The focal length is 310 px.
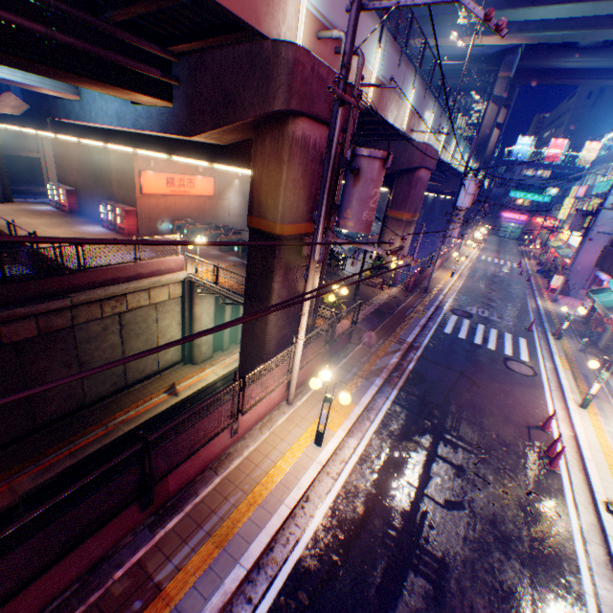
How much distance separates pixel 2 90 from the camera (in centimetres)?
1483

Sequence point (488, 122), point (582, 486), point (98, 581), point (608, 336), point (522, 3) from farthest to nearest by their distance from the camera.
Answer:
point (488, 122) → point (522, 3) → point (608, 336) → point (582, 486) → point (98, 581)

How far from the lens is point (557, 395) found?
1275 centimetres

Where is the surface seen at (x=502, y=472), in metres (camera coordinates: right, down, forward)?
(5.52, 4.68, 8.63)

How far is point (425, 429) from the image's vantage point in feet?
31.9

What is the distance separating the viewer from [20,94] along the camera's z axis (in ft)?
45.9

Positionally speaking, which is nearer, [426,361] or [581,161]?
[426,361]

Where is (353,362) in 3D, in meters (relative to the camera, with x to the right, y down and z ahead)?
(1.90, 2.24, 12.27)

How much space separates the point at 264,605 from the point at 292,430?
3.74 m

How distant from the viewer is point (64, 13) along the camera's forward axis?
6.47m

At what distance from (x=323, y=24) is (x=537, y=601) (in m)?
14.4

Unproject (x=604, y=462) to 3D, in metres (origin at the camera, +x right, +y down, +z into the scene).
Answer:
(9.09, 4.74, 9.34)

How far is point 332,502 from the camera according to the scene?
7094 millimetres

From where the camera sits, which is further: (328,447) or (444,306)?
(444,306)

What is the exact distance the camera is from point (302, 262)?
1070 cm

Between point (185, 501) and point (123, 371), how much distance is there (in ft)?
41.5

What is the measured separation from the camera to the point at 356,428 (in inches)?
366

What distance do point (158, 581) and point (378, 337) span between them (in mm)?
11577

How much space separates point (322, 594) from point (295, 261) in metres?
8.25

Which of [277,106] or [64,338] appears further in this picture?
[64,338]

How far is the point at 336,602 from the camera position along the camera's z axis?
543cm

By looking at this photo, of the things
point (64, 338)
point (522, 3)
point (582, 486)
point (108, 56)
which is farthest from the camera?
point (522, 3)

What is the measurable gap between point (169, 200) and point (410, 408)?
23.3 meters
